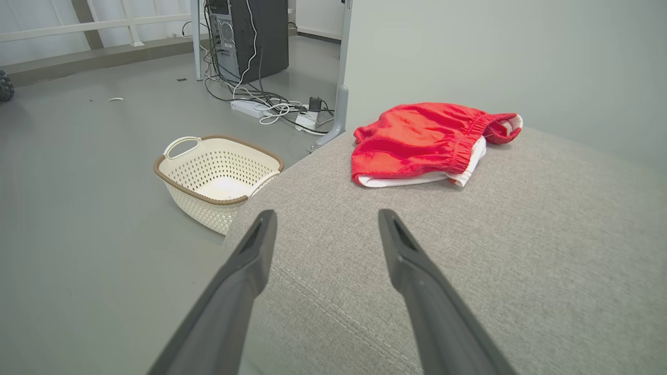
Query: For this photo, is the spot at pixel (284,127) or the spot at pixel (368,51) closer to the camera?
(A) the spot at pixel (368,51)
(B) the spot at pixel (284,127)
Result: A
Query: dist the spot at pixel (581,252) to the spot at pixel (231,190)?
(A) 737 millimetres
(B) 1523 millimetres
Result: A
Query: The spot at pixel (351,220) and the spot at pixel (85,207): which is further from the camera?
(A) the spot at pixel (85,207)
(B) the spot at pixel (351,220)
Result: A
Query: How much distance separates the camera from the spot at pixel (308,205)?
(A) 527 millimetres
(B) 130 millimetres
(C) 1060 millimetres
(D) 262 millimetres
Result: D
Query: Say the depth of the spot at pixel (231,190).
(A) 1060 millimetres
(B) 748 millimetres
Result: B
